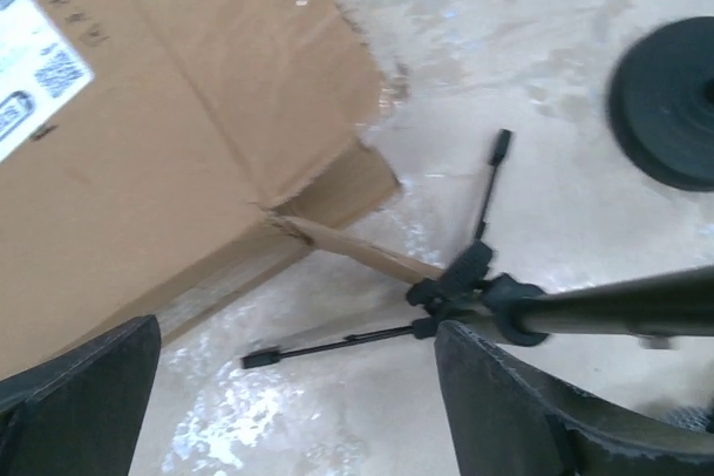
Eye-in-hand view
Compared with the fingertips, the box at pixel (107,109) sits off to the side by 78 millimeters left.
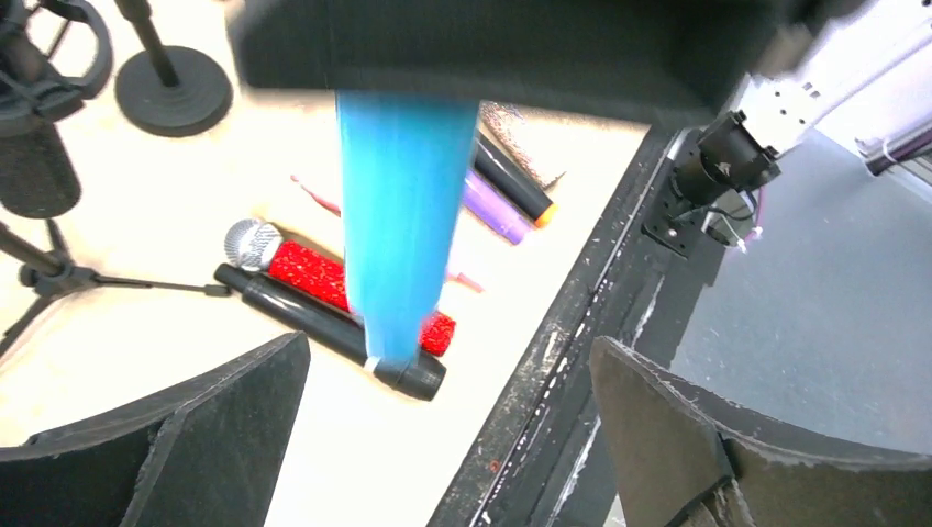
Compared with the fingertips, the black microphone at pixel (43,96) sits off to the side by 170 millimeters left.
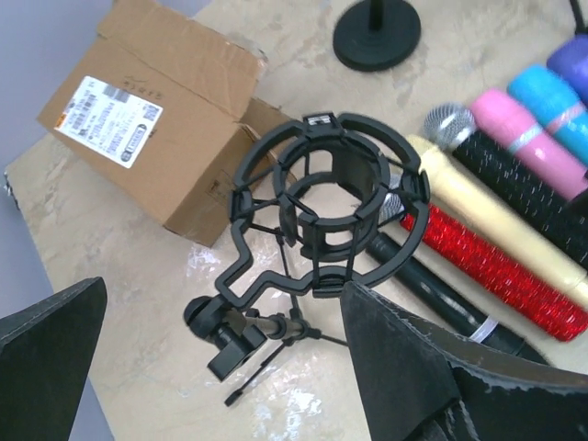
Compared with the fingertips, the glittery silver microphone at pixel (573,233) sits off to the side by 326 millimeters right.
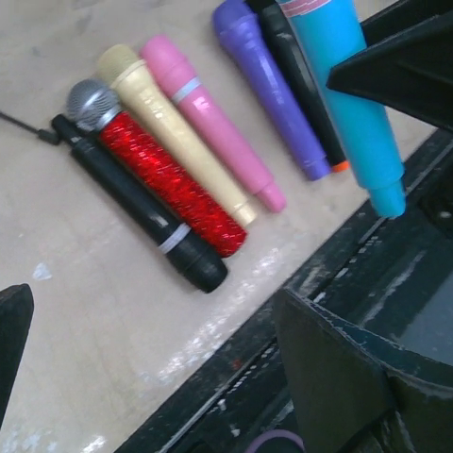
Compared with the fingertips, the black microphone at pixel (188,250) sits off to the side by 23 millimeters right.
